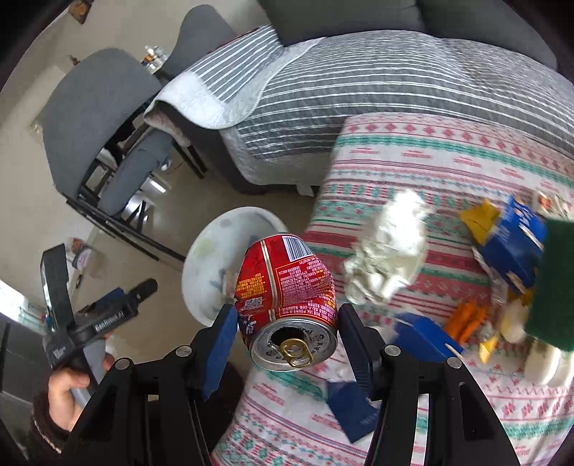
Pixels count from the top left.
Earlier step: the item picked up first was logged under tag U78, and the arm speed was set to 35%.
1. If you stretched a string from pixel (384, 231) straight to the white bin at pixel (212, 265), how long would it be? A rough figure will do.
319 millimeters
2. what depth is pixel (150, 191) at
A rough figure will do.
1493 millimeters
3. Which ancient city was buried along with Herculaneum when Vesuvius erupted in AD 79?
Pompeii
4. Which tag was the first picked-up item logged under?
The first item was logged under tag U78.
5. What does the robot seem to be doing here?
Clearing items off a table
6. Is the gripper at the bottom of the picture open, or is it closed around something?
Closed around an object
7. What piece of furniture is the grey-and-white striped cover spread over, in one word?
Sofa
8. Tell me whether pixel (384, 231) is closer to the camera than pixel (271, 396).
Yes
9. Along the viewing direction, how far away is the white bin at pixel (212, 265)? A rough figure will do.
384 millimeters
